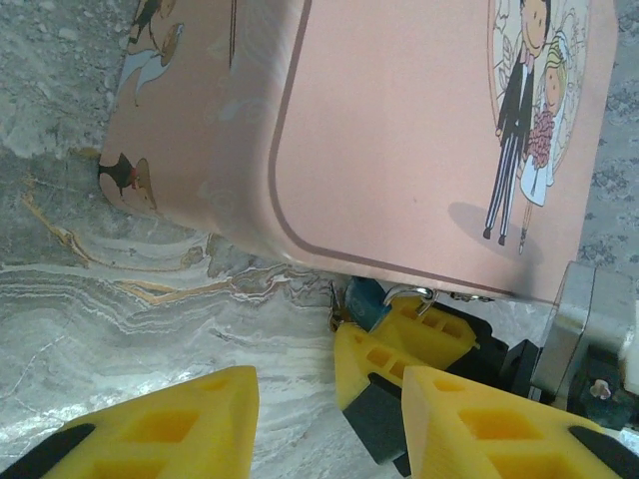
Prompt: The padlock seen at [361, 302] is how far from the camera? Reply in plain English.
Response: The camera is 19.7 cm from the padlock seen at [361, 302].

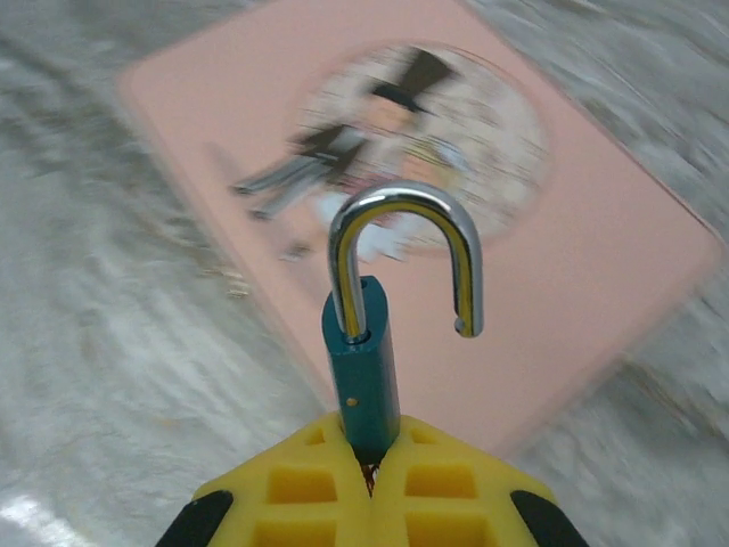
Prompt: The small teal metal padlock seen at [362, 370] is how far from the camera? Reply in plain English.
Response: The camera is 7.2 cm from the small teal metal padlock seen at [362, 370].

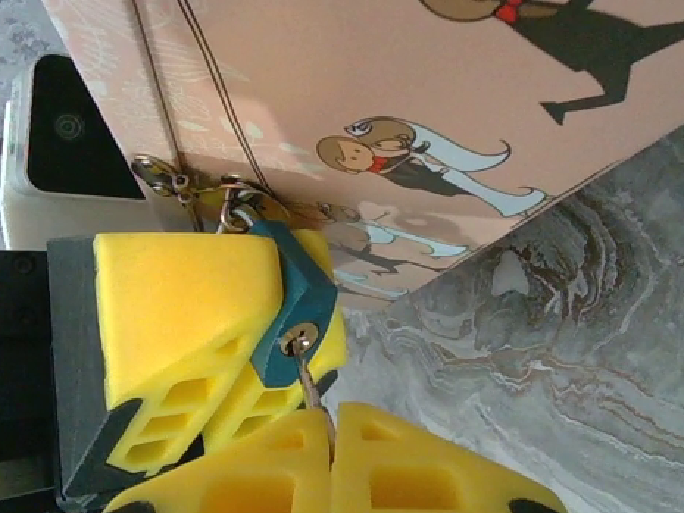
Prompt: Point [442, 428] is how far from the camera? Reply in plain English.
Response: The camera is 25.3 cm from point [442, 428].

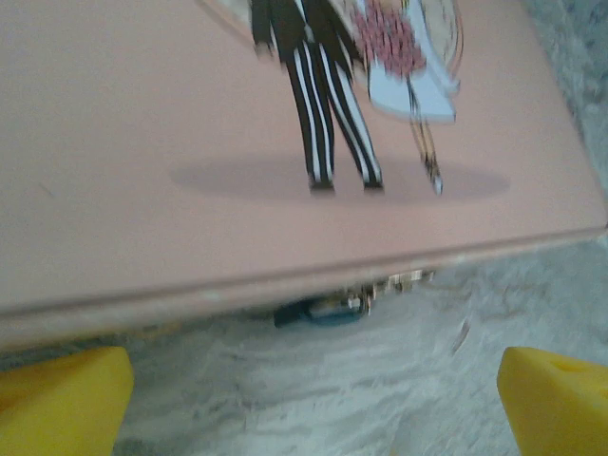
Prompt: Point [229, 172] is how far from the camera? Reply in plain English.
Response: The camera is 6.9 cm from point [229, 172].

